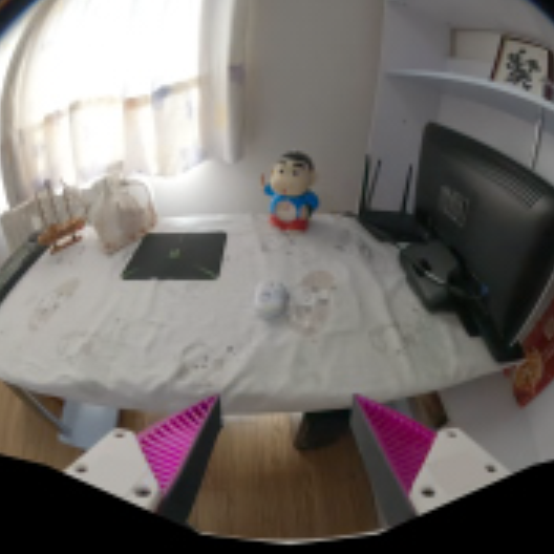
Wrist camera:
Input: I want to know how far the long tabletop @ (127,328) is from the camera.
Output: About 479 millimeters
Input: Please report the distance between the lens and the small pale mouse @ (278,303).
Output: About 527 millimeters
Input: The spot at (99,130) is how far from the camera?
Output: About 770 millimeters
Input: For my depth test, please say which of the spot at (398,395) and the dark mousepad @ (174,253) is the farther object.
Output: The dark mousepad @ (174,253)
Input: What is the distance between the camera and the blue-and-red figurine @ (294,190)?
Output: About 686 millimeters
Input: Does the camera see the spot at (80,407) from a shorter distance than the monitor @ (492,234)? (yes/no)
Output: No
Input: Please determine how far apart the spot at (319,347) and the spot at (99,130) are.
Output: About 1080 millimeters
